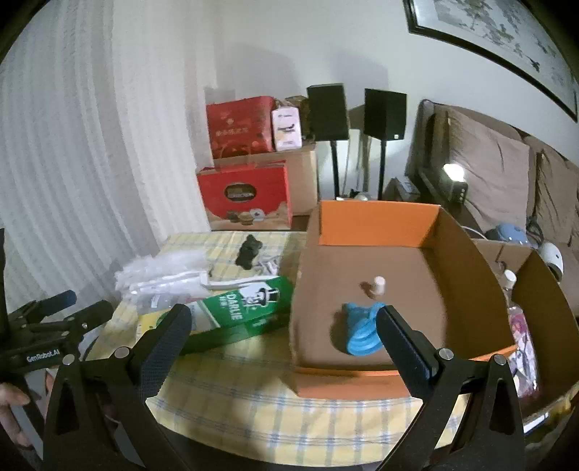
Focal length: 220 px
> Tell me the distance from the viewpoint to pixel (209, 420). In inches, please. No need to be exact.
7
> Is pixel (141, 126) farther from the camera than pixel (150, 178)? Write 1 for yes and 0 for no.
0
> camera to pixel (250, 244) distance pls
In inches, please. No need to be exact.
16
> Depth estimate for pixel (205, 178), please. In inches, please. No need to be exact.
28
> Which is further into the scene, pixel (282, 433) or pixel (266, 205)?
pixel (266, 205)
